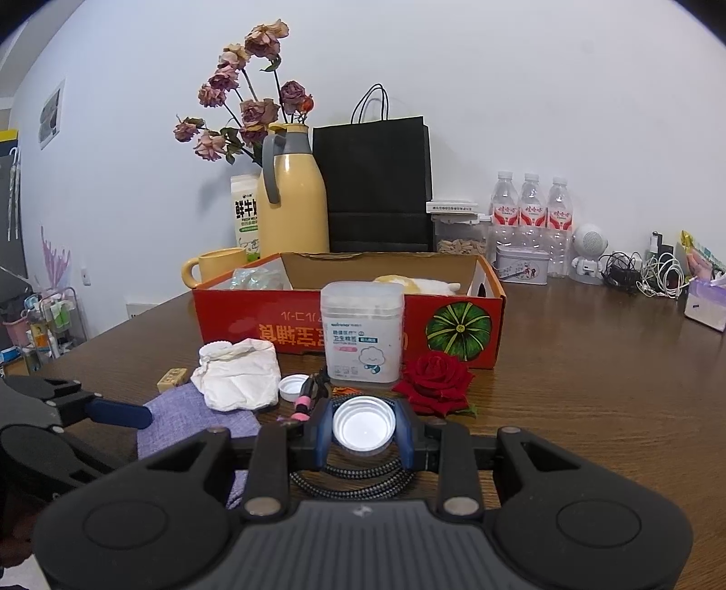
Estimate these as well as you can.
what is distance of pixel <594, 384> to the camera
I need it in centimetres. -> 25.8
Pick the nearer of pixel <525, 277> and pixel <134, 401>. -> pixel <134, 401>
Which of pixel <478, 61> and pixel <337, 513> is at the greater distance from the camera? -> pixel <478, 61>
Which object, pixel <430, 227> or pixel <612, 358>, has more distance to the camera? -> pixel <430, 227>
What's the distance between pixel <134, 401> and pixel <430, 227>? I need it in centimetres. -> 58.4
